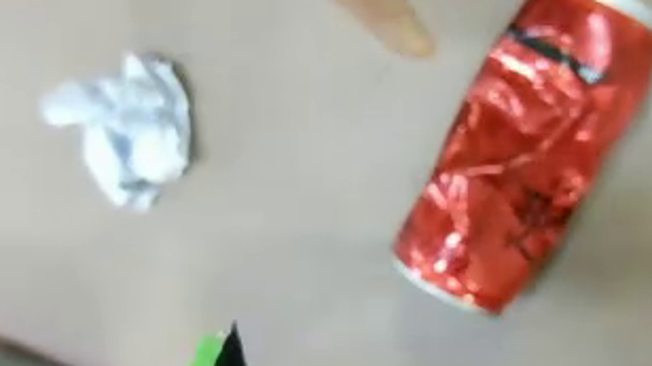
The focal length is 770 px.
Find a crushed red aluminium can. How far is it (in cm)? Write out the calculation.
Pixel: (557, 92)
Edges: (464, 103), (592, 181)
Apparent span = √((592 − 464)² + (181 − 103)²) = 150 px
Real span ≈ 5.6 cm
Distance from the camera = focal length × real span / apparent span = 770 × 5.6 / 150 = 28.7 cm
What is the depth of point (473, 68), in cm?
30.8
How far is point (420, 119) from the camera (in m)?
0.32
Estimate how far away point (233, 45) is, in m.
0.34
